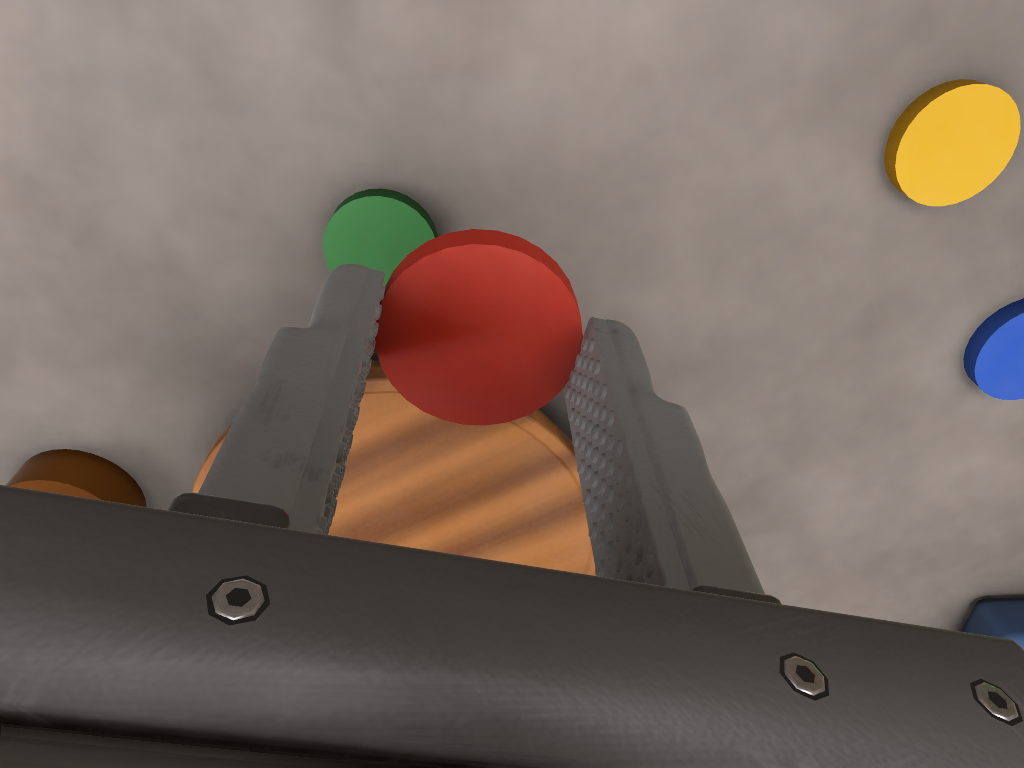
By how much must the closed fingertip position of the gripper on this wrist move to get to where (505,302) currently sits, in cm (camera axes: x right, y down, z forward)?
(0.6, -0.6, -0.7)

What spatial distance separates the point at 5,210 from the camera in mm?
245

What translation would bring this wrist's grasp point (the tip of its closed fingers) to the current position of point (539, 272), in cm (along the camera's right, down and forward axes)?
(1.2, -1.2, -1.0)

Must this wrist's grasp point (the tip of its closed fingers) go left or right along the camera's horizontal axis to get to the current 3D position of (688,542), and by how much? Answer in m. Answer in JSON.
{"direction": "right", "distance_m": 0.031}

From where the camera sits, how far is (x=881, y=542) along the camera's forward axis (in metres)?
0.350

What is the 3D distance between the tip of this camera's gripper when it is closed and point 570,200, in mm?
115

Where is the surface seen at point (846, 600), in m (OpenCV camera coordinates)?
(0.176, 0.114, 0.374)

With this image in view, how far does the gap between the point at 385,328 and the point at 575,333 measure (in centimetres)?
4.0

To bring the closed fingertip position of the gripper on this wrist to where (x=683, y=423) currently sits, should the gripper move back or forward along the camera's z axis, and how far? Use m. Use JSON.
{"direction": "back", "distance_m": 0.030}

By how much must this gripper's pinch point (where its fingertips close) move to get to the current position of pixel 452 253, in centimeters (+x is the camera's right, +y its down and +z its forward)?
(-0.5, -1.5, -1.3)

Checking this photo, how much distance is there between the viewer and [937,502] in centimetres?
33.7

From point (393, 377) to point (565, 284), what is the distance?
0.139 feet

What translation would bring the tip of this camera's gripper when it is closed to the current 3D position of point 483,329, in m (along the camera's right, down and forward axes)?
(0.001, -0.001, -0.003)

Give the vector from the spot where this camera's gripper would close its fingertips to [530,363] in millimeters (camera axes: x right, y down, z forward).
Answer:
(11, 6, 2)

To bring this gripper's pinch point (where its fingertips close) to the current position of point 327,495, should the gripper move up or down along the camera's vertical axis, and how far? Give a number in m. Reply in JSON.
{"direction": "down", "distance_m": 0.025}

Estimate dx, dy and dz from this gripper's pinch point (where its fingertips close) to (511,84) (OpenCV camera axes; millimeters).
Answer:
(7, -86, 76)

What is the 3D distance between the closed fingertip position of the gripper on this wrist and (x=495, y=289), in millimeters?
12

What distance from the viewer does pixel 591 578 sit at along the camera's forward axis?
0.069 m

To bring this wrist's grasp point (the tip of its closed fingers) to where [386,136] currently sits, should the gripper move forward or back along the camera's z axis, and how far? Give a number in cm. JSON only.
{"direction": "forward", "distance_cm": 8.4}

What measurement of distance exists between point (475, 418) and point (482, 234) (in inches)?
1.66
